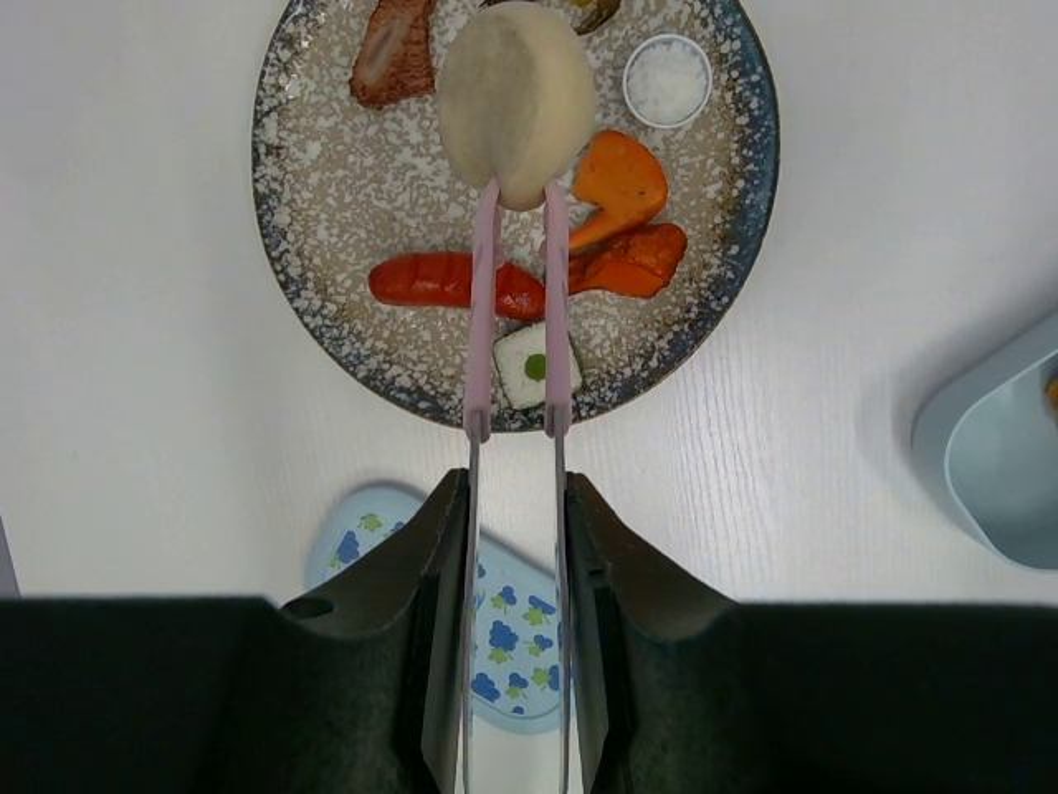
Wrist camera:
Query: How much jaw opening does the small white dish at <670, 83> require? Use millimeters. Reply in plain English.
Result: It's about 41 mm across.
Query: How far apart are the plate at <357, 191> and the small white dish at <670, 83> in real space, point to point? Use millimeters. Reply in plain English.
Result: I get 171 mm.
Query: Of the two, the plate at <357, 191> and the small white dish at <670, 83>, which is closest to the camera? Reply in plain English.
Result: The small white dish.
